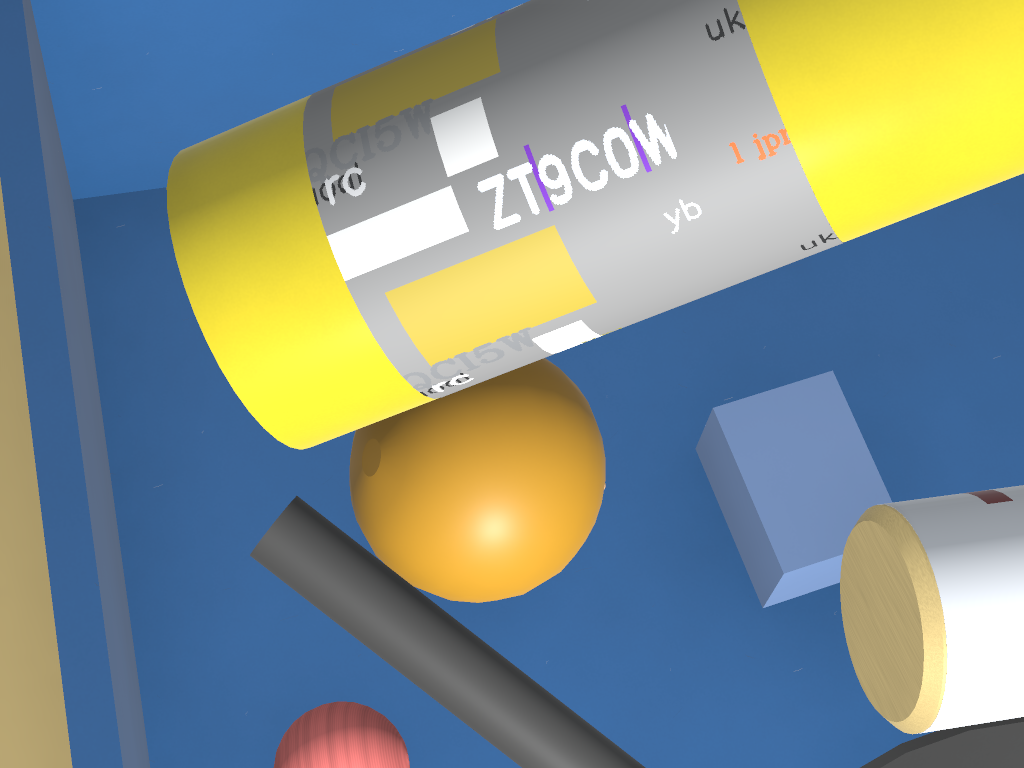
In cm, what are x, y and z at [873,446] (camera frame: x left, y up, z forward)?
(-11.9, -2.1, 71.9)

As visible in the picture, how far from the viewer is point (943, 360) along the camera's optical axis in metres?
0.73

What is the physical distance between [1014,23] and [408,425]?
20.0 cm

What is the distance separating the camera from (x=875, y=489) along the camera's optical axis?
0.68m

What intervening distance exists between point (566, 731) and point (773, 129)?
0.624ft

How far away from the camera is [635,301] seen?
0.55 meters

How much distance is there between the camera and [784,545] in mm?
665

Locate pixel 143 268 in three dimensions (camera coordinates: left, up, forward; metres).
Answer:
(0.122, 0.038, 0.723)

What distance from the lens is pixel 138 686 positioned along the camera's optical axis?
660 mm

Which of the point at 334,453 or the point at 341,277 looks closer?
the point at 341,277

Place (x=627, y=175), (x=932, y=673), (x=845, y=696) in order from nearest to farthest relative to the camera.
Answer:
(x=627, y=175) < (x=932, y=673) < (x=845, y=696)

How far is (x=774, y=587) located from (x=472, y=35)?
21.4cm

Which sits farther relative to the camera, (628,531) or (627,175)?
(628,531)

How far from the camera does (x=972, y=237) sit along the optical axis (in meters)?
0.75

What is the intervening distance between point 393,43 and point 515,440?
152 mm

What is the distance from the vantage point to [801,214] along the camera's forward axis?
53.3 cm

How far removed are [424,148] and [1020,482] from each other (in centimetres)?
27.6

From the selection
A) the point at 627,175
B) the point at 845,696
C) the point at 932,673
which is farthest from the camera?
the point at 845,696

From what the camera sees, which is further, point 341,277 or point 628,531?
point 628,531

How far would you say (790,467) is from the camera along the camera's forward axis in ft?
2.22

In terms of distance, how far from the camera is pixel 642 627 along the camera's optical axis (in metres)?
0.69

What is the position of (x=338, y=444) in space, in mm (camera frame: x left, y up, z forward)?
(56, -19, 703)

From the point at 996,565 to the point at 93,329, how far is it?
30.0 cm
